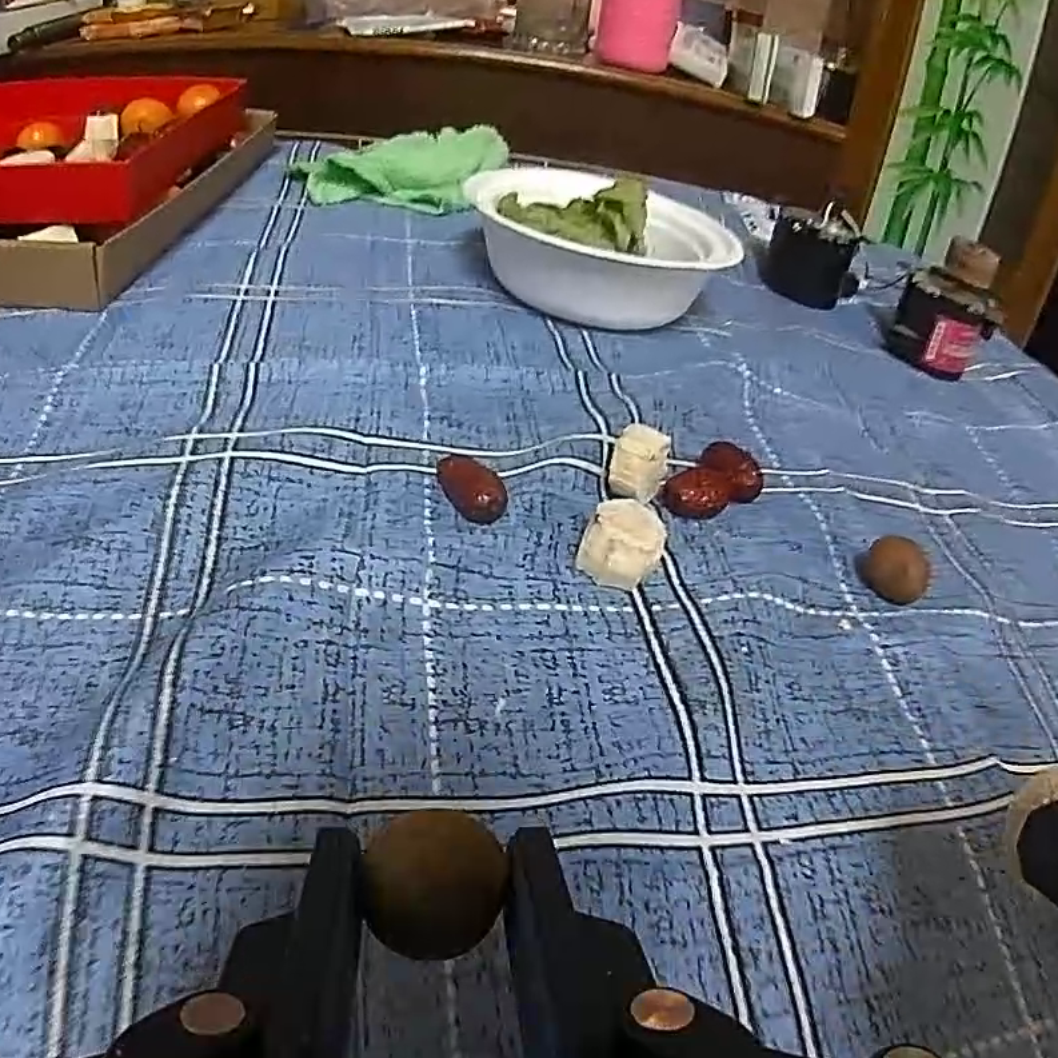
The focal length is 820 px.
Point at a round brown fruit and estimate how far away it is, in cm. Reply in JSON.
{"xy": [436, 885], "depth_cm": 10.9}
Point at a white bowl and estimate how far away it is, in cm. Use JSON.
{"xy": [603, 271], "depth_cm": 35.4}
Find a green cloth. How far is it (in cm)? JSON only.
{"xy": [403, 171], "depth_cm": 50.1}
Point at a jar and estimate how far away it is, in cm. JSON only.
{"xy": [942, 324], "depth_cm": 40.5}
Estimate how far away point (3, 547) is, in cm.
25.3
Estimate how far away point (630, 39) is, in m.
0.64
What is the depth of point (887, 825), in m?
0.20
